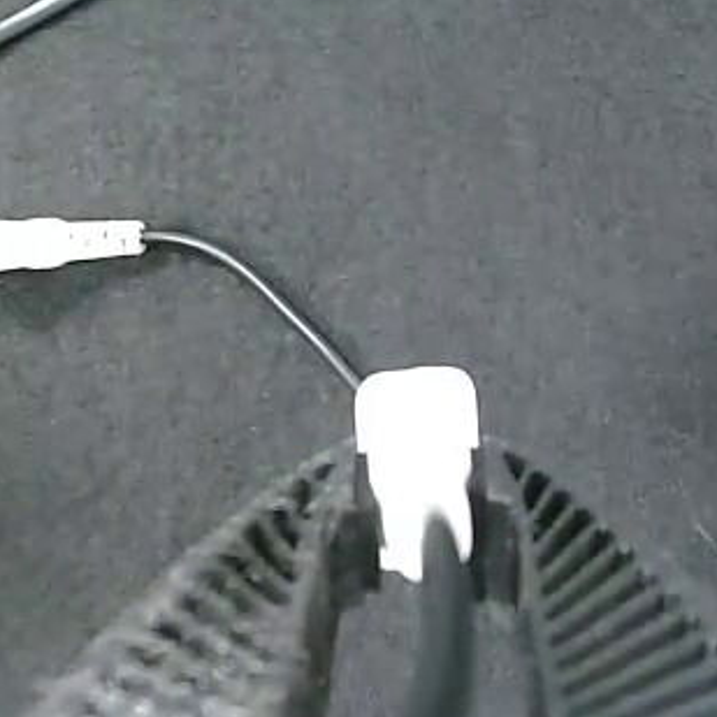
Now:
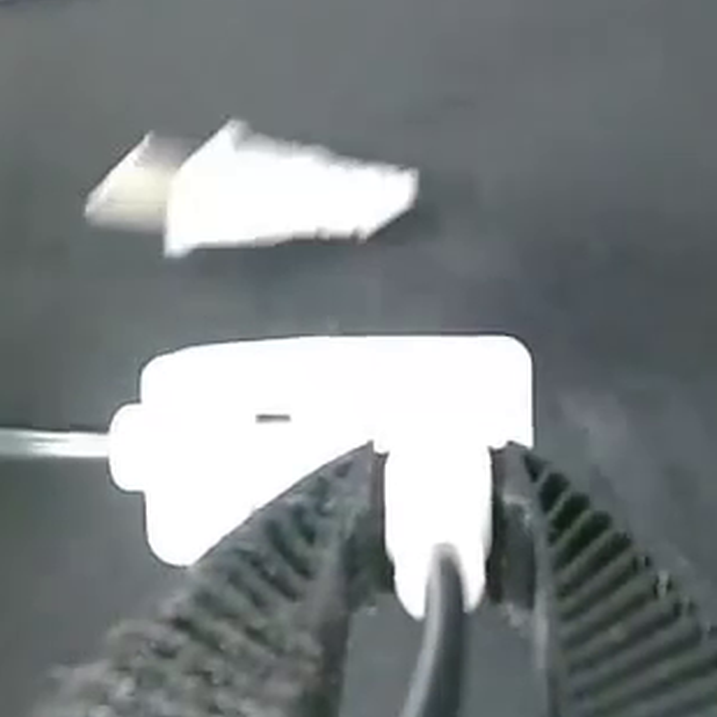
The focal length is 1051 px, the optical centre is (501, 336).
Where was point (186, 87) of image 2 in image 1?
out of view
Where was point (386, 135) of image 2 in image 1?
[126, 191]
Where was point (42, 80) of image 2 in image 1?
out of view
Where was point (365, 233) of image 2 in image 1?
[111, 276]
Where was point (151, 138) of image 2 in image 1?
out of view
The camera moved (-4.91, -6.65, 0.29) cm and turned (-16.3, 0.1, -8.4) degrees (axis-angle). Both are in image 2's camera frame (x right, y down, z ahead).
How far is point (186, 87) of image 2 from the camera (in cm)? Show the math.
Same point in image 1: out of view, so can't triangulate
Depth: about 21.1 cm
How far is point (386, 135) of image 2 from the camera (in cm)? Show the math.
Same point in image 1: (126, 191)
Lens distortion: small
Without the rotation = (126, 191) rotated by (16.3, -0.1, 8.4) degrees = (140, -196)
Shift in y = -196 - 135 = -331 px
Pixels from centre = -196 - 336 = -532 px
Depth = (focal length * move down - pixels from centre * move ahead) / shift = (1051 * (-6.65) - (-532) * 0.29) / (-331) = (-6989.15 - (-154.28)) / (-331) = -6834.87 / (-331) = 20.6 cm
